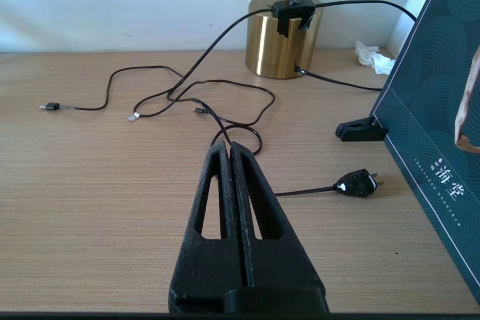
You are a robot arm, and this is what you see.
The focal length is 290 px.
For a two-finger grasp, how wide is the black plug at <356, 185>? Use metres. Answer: Probably around 0.032 metres.
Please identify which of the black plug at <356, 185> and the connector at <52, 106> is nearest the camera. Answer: The black plug is closer.
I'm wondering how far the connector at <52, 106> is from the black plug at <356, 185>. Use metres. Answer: About 0.463 metres.
